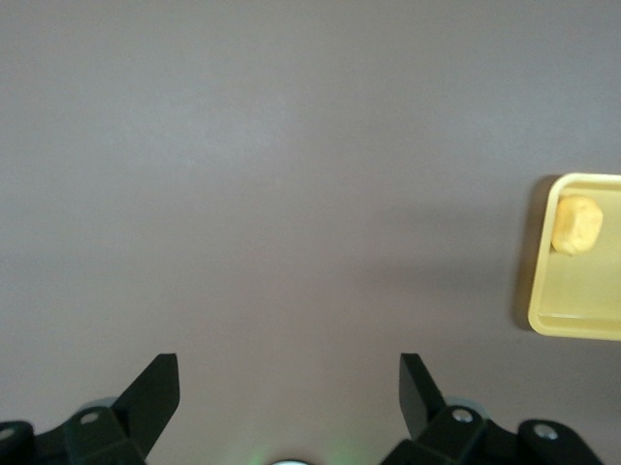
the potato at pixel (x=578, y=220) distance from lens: 56 centimetres.
